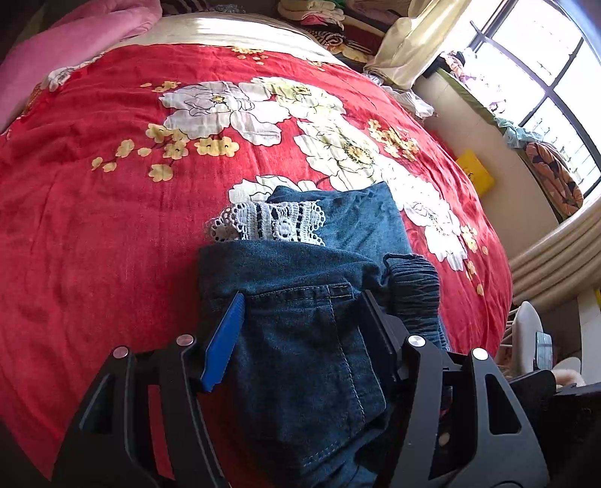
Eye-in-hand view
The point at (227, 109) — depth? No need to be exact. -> 235 mm.
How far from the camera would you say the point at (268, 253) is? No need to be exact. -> 123 mm.
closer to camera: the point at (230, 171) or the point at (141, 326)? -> The point at (141, 326).
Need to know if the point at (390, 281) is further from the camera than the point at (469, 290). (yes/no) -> No.
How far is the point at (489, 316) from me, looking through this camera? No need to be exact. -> 241 mm.
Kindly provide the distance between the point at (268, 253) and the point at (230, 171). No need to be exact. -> 109 mm.
